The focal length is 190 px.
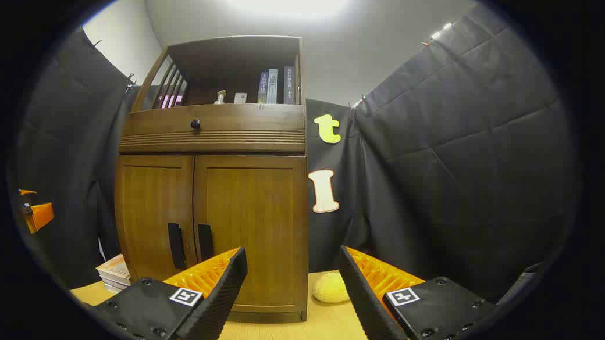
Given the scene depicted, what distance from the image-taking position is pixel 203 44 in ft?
1.699

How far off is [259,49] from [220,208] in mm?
696

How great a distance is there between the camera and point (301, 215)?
427 mm

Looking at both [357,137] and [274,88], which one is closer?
[274,88]

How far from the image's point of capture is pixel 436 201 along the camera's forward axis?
2.158 feet

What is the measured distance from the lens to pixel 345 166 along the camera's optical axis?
4.455 feet

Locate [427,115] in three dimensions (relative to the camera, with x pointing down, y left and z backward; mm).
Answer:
(-293, -598, -707)

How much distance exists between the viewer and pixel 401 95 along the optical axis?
0.897m

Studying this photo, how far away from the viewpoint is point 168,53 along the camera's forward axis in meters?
0.494

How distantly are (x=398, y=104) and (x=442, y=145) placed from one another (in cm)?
43.9

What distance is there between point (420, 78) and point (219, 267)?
1.101 meters

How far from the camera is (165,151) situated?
37.6 centimetres

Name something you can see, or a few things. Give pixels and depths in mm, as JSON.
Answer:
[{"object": "round knob", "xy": [195, 124], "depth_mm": 394}, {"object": "yellow soft ball", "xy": [331, 287], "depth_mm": 556}]

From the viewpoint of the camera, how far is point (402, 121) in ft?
2.951

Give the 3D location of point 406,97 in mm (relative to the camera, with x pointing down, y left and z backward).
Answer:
(-458, -584, -853)

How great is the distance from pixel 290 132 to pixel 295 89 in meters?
0.257

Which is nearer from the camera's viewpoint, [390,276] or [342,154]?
[390,276]

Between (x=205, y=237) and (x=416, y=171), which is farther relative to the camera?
(x=416, y=171)
